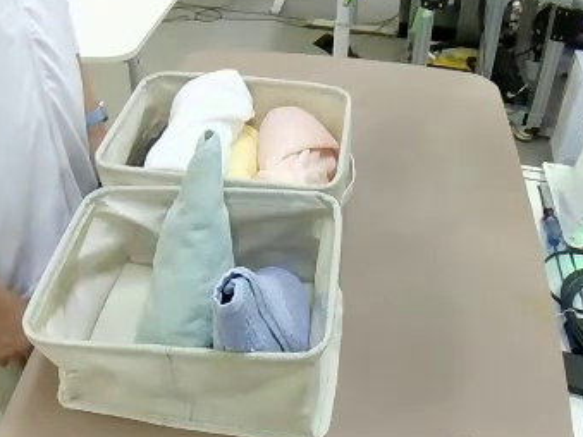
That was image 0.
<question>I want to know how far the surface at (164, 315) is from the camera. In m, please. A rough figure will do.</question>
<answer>0.59 m</answer>
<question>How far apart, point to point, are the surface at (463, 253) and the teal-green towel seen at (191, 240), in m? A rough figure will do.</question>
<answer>0.38 m</answer>
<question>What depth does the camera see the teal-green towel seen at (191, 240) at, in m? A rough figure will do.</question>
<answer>0.57 m</answer>
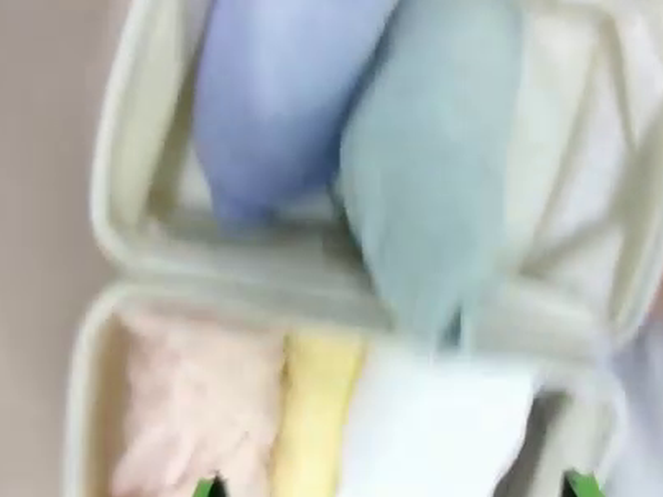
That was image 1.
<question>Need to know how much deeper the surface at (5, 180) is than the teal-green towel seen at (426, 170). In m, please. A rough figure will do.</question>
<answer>0.09 m</answer>
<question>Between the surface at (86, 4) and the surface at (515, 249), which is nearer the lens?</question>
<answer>The surface at (86, 4)</answer>
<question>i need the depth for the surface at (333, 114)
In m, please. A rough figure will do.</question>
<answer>0.29 m</answer>
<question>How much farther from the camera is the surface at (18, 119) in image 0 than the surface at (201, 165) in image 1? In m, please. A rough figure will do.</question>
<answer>0.34 m</answer>
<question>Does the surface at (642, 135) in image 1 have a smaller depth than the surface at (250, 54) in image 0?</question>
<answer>Yep</answer>
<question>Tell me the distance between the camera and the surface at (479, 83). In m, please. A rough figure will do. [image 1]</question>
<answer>0.27 m</answer>
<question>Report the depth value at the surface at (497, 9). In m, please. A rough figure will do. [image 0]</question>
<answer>2.19 m</answer>
